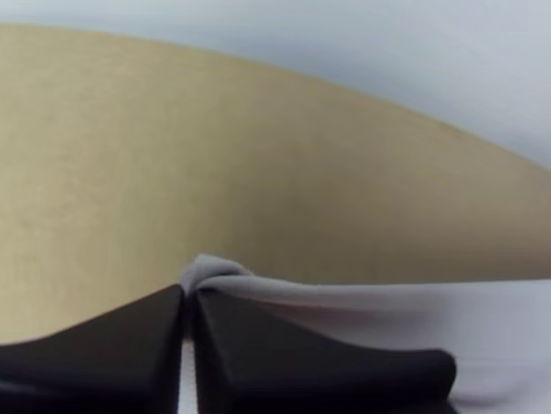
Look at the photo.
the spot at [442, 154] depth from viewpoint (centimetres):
38.1
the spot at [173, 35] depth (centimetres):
30.9
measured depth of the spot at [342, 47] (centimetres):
35.1
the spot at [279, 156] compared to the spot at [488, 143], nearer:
spot at [279, 156]
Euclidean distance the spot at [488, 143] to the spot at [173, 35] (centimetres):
41.9
